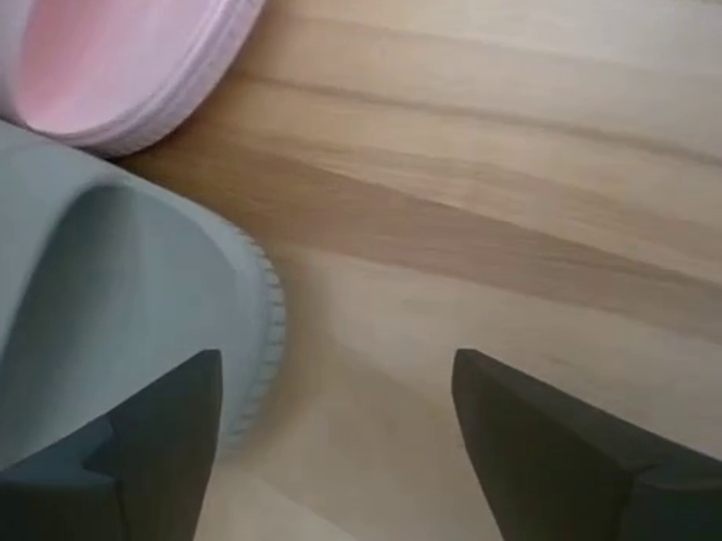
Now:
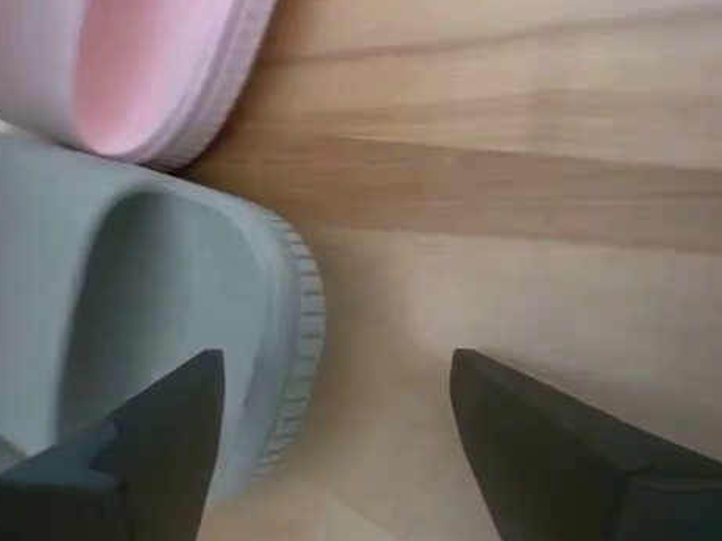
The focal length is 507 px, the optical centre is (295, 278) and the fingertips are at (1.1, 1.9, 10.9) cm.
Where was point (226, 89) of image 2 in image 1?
[193, 95]
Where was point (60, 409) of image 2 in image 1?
out of view
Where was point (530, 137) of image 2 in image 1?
[466, 197]
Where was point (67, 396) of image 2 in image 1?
out of view
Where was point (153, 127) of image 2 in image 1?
[109, 115]
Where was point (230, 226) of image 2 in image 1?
[198, 233]
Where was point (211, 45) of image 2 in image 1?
[192, 51]
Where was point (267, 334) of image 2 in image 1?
[238, 339]
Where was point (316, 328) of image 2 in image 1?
[279, 336]
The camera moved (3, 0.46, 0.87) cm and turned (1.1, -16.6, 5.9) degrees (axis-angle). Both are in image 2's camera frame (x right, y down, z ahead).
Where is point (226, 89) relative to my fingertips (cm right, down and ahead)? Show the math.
Same point in image 1: (193, 95)
Lens distortion: small
Without the rotation = (193, 95) rotated by (-1.1, 16.6, -5.9) degrees = (324, 113)
Parallax in x = 324 - 226 = 98 px
Pixels from centre = 324 - 295 = 29 px
Depth = (focal length × move right - pixels from centre × move ahead) / parallax = (507 × 3 - 29 × 0.87) / 98 = (1521 - 25.23) / 98 = 1495.77 / 98 = 15.3 cm
Right of the camera = (x - centre x) × depth / focal length = (226 - 295) × 15.3 / 507 = -2.1 cm
Down from the camera = (y - centre y) × depth / focal length = (89 - 278) × 15.3 / 507 = -5.7 cm
Offset = (right, down, depth) - fingertips = (-2.1, -5.7, 15.3) - (1.1, 1.9, 10.9) = (-3.2, -7.6, 4.4) cm
Is that point where the fingertips would close? no
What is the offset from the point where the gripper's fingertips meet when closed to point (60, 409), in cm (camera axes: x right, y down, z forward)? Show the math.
Same point in image 1: out of view, so can't triangulate
Depth ≈ 14.2 cm
Right of the camera = (x - centre x) × depth / focal length = (60 - 295) × 14.2 / 507 = -6.6 cm
Down from the camera = (y - centre y) × depth / focal length = (409 - 278) × 14.2 / 507 = 3.7 cm
Offset = (right, down, depth) - fingertips = (-6.6, 3.7, 14.2) - (1.1, 1.9, 10.9) = (-7.7, 1.8, 3.3) cm
Is that point where the fingertips would close? no
